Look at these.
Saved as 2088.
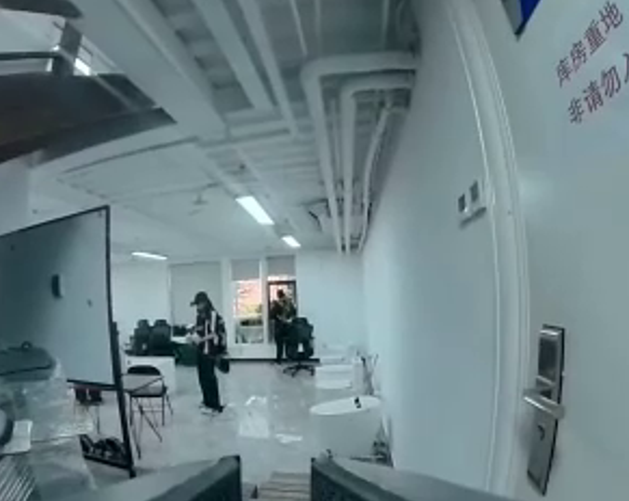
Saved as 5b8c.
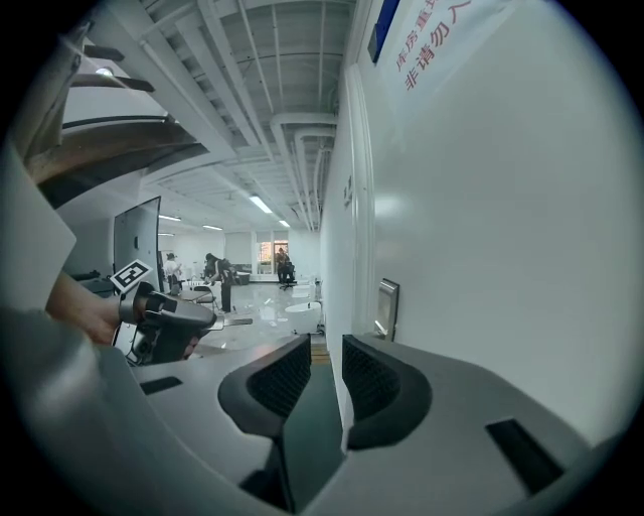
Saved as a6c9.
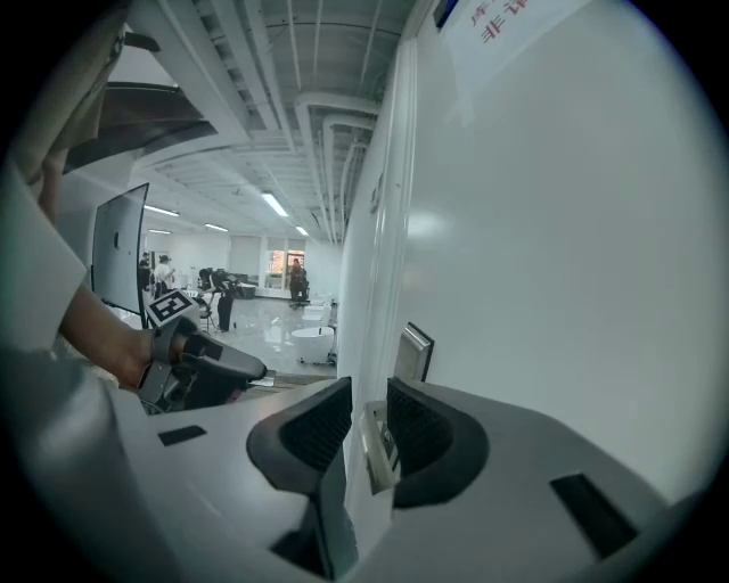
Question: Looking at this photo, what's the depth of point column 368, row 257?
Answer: 0.61 meters

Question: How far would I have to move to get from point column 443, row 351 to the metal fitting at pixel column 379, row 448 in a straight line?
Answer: 0.14 meters

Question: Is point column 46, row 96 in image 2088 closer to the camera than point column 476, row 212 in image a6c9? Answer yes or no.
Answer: no

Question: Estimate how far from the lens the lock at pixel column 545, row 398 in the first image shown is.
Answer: 0.54 meters

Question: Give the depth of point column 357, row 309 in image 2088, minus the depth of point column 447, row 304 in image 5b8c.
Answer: 4.72 meters

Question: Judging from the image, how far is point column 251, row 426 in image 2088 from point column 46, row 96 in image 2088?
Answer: 3.58 meters

